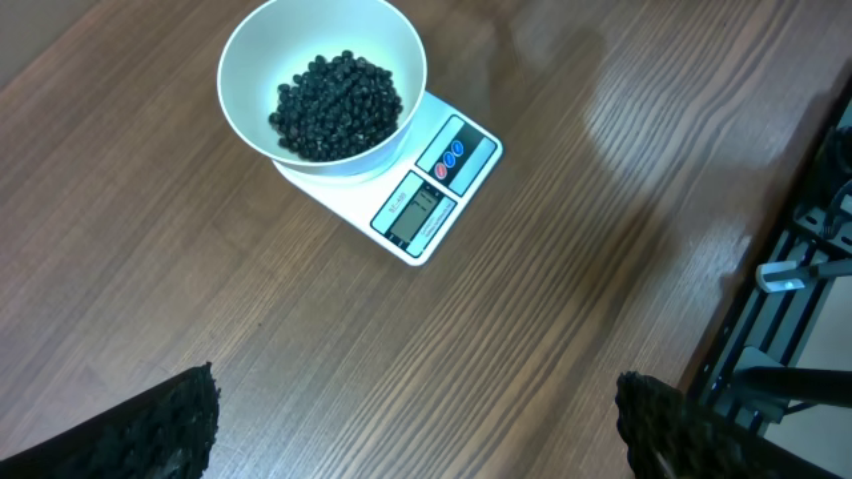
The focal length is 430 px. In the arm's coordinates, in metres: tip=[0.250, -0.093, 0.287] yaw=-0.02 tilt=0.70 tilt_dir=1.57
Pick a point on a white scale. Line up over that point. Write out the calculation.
White scale: at (404, 201)
Where the gripper would land: (431, 361)
Offset right in the image ≈ -0.026 m
Offset up in the image ≈ 0.144 m
Image right, in the arm's axes = (cos(yaw), sin(yaw)) = (cos(-0.02), sin(-0.02)) = (1.000, -0.020)
Image up, in the arm's axes = (-sin(yaw), cos(yaw)) = (0.020, 1.000)
Move = offset right × image right + offset up × image up = -0.026 × (1.000, -0.020) + 0.144 × (0.020, 1.000) = (-0.023, 0.145) m
New position = tip + move = (0.250, -0.093) + (-0.023, 0.145) = (0.227, 0.052) m
Length of the move = √((-0.023)² + 0.145²) = 0.147 m
Lined up before moving (within 0.02 m)? 0.147 ≥ 0.02, so no
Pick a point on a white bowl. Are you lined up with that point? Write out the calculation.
White bowl: at (294, 31)
Where the gripper would land: (431, 361)
Offset right in the image ≈ -0.123 m
Offset up in the image ≈ 0.287 m
Image right, in the arm's axes = (cos(yaw), sin(yaw)) = (cos(-0.02), sin(-0.02)) = (1.000, -0.020)
Image up, in the arm's axes = (-sin(yaw), cos(yaw)) = (0.020, 1.000)
Move = offset right × image right + offset up × image up = -0.123 × (1.000, -0.020) + 0.287 × (0.020, 1.000) = (-0.117, 0.289) m
New position = tip + move = (0.250, -0.093) + (-0.117, 0.289) = (0.133, 0.196) m
Length of the move = √((-0.117)² + 0.289²) = 0.312 m
Lined up (within 0.02 m)? 0.312 ≥ 0.02, so no
